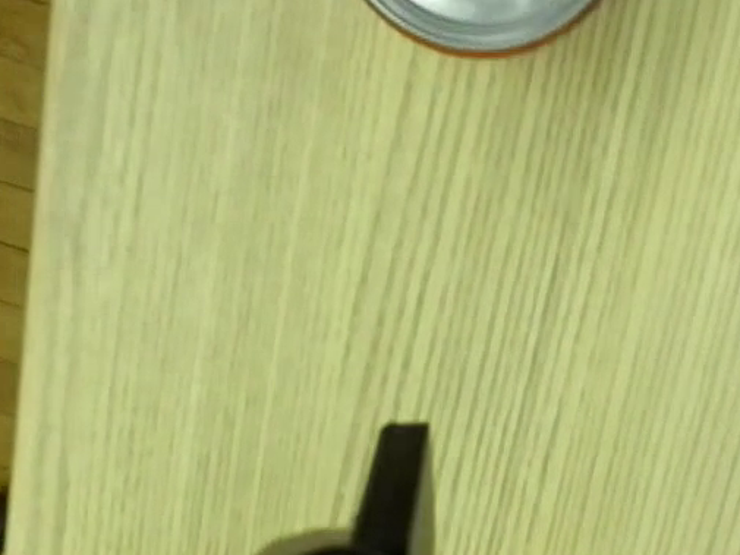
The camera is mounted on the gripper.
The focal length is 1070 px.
1. Tell me the distance from the viewpoint to the point at (270, 334).
0.323 m
2. How long would a straight line from the point at (541, 426) to the point at (245, 270) be?
0.099 m
3. Distance between the point at (104, 215) and the point at (270, 334) please
0.058 m
4. Estimate the camera's range to the point at (104, 215).
0.323 m
5. Camera-to-point at (452, 179) range?
0.305 m
